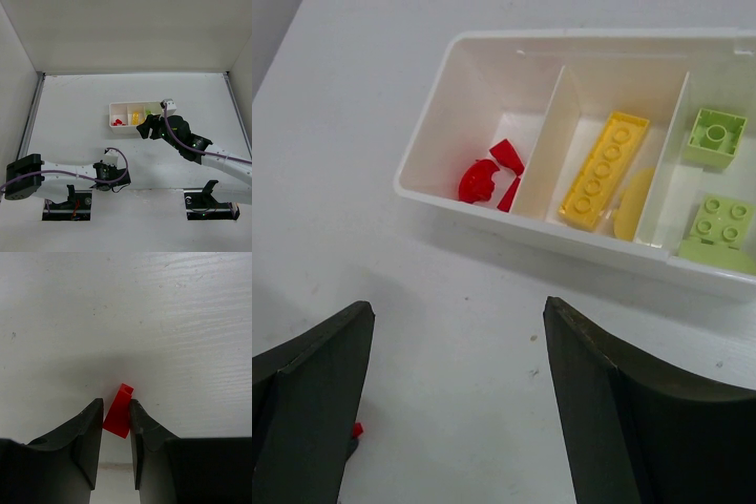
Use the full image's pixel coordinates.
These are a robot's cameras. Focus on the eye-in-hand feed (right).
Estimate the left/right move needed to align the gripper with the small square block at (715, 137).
18.0 cm to the right, roughly.
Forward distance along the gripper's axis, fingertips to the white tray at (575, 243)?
The white tray at (575, 243) is 8.5 cm ahead.
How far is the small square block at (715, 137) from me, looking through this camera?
Its depth is about 29.4 cm.
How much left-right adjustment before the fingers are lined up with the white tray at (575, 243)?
About 6.8 cm to the right, I think.
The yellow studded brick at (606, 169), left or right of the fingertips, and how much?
Should be 11.2 cm to the right.
